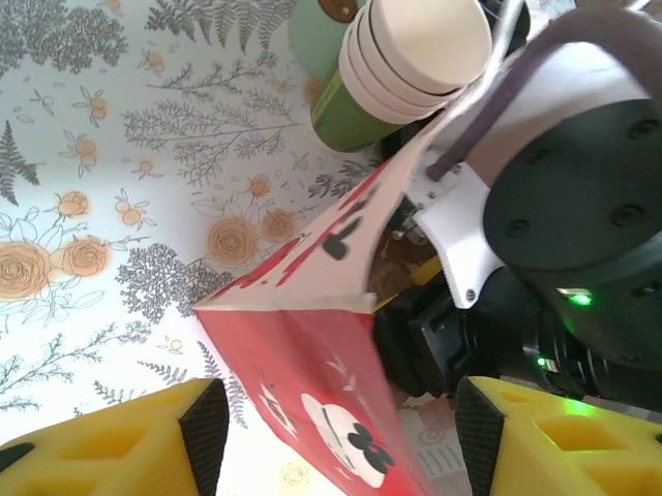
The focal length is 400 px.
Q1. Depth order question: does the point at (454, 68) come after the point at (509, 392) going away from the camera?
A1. yes

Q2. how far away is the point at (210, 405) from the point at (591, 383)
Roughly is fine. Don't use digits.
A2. one hundred fifty-four millimetres

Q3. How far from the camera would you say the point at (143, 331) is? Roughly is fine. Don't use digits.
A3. two hundred ninety-four millimetres

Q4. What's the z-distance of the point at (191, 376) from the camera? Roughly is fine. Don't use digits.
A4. three hundred three millimetres

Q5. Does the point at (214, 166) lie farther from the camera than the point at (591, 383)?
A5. yes

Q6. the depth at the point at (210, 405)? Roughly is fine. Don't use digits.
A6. eighty-four millimetres

